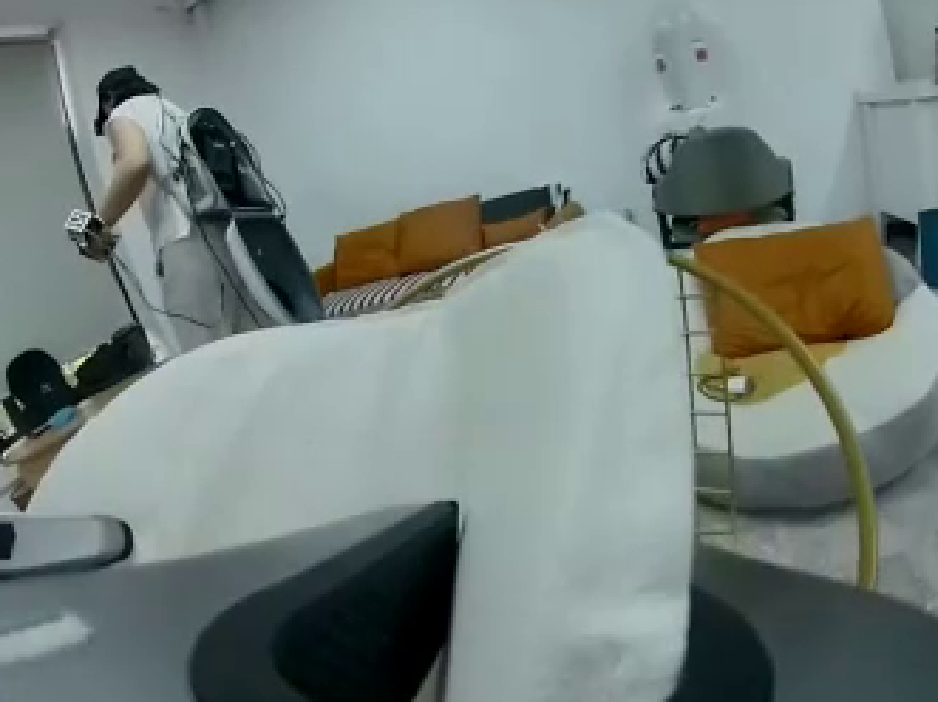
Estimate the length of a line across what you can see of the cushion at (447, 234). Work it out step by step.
True size ≈ 51.2 cm
Endpoints: (397, 245), (481, 227)
Apparent size = √((481 - 397)² + (245 - 227)²) = 86 px
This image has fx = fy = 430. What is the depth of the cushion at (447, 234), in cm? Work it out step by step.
Distance from the camera = focal length · true size / apparent size = 430 · 51.2 / 86 = 256.0 cm
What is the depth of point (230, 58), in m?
2.61
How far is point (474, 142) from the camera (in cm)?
236.2
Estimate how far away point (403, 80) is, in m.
2.34
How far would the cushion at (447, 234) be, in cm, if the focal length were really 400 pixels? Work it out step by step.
Distance from the camera = focal length · true size / apparent size = 400 · 51.2 / 86 = 238.1 cm
